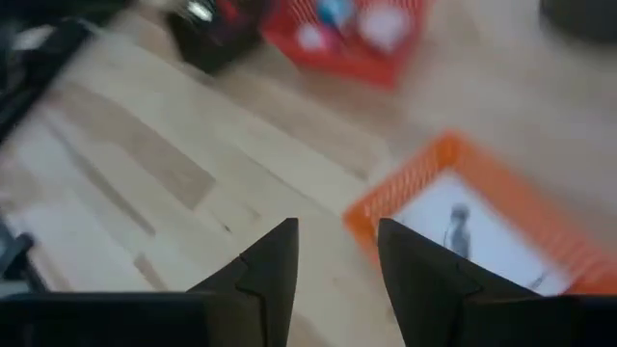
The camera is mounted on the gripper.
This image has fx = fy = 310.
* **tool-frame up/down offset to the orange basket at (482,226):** down by 8 centimeters
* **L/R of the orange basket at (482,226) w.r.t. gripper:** right
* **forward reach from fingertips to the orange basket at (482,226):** 13 centimeters
